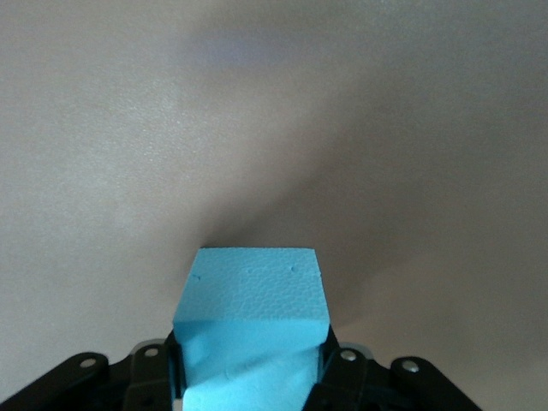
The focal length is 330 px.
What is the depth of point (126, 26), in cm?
13.6
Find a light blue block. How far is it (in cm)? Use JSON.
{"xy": [252, 318], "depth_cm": 12.0}
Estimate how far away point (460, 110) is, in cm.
15.3
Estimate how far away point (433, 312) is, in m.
0.190
